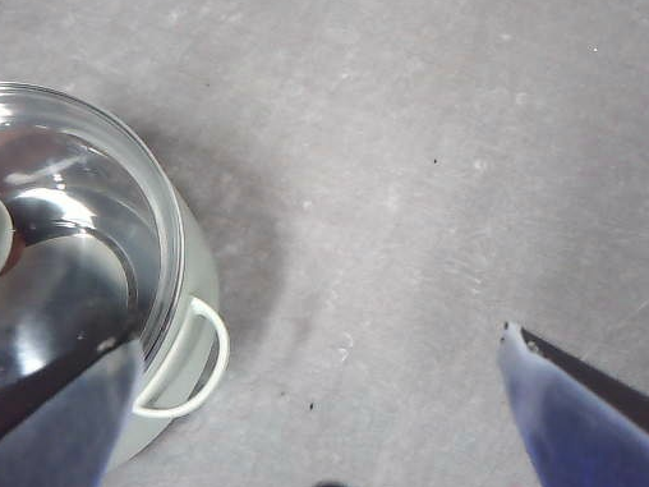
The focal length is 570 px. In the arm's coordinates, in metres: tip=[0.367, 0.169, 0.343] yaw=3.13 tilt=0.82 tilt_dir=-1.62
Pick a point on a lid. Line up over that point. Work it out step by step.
Lid: at (79, 249)
Spot straight below the gripper: (298, 453)
Offset right in the image ≈ -0.176 m
Offset up in the image ≈ 0.146 m
Image right, in the arm's axes = (cos(yaw), sin(yaw)) = (cos(3.13), sin(3.13)) = (-1.000, 0.012)
Image up, in the arm's axes = (-sin(yaw), cos(yaw)) = (-0.012, -1.000)
Move = offset right · image right + offset up · image up = -0.176 · (-1.000, 0.012) + 0.146 · (-0.012, -1.000) = (0.174, -0.148) m
Target = tip + move = (0.367, 0.169) + (0.174, -0.148) = (0.541, 0.021) m
Distance to move = √(0.174² + (-0.148)²) = 0.228 m
Lined up before the move (within 0.02 m)? 0.228 ≥ 0.02, so no
